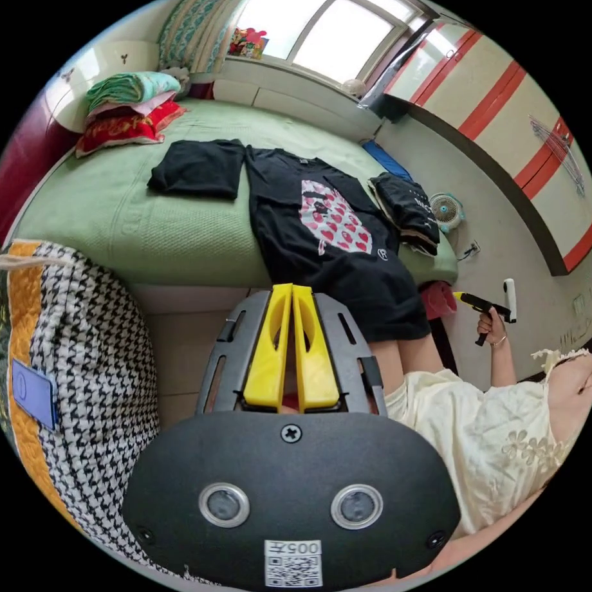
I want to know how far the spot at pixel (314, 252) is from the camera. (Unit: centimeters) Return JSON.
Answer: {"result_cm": 41.7}
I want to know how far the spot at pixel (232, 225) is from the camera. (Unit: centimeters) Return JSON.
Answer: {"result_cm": 38.2}
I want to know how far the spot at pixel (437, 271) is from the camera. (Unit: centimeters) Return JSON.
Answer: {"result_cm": 80.6}
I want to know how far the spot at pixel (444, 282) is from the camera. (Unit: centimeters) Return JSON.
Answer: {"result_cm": 101.6}
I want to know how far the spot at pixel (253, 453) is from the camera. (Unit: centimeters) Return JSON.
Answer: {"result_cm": 4.1}
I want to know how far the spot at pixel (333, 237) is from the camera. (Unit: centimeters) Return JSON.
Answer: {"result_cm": 49.1}
